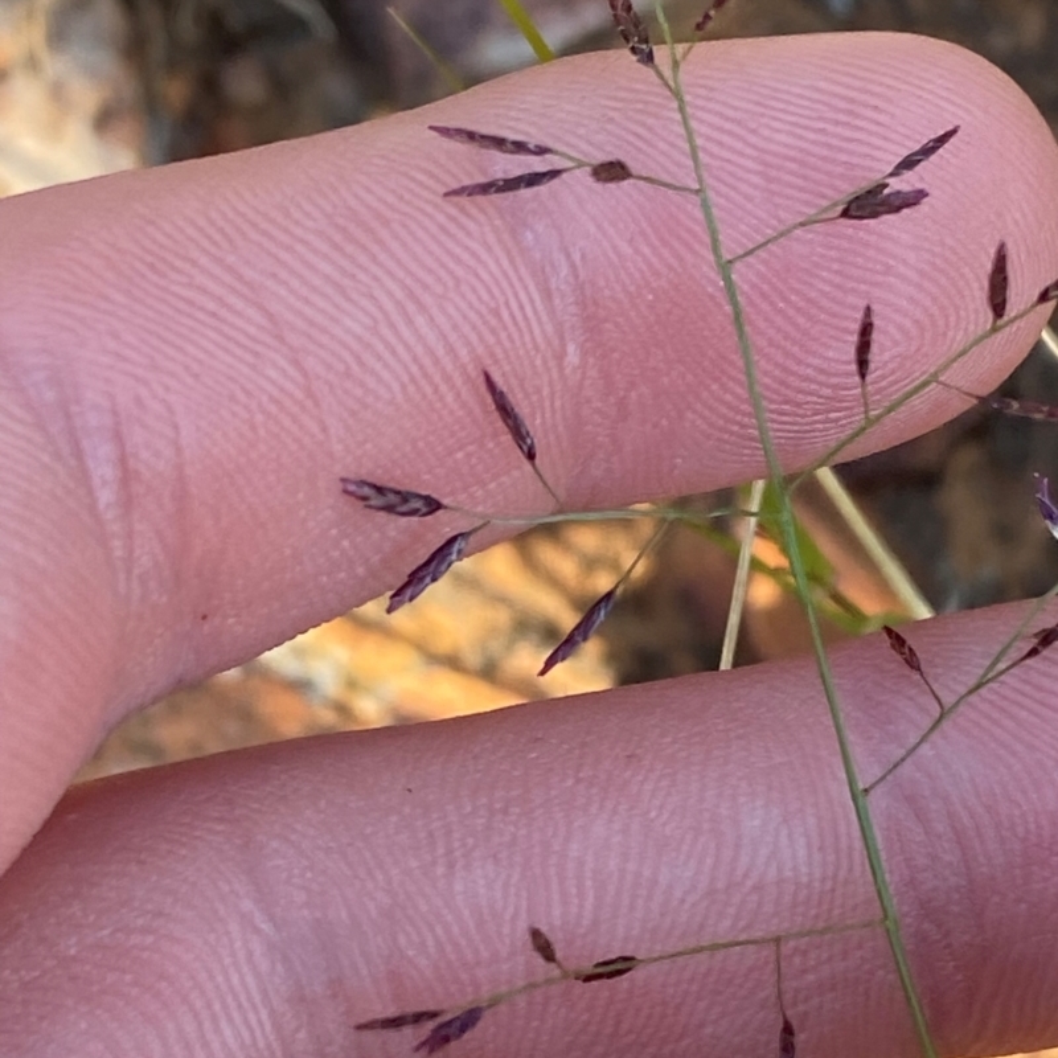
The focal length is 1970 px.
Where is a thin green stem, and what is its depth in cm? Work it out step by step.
Location: (664, 958)
Opposite edges: (450, 1009), (874, 918)
Apparent size = sqrt((874 - 450)^2 + (1009 - 918)^2) = 434 px
Actual size: about 1.5 cm
Depth = focal length * actual size / apparent size = 1970 * 1.5 / 434 = 6.8 cm
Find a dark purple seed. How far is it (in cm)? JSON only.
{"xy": [505, 184], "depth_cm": 7.2}
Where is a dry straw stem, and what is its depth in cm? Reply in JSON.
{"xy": [742, 575], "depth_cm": 9.6}
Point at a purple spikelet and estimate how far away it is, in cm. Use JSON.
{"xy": [581, 631], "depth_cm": 7.1}
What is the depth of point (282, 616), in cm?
7.9
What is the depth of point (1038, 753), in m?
0.080
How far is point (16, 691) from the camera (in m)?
0.068
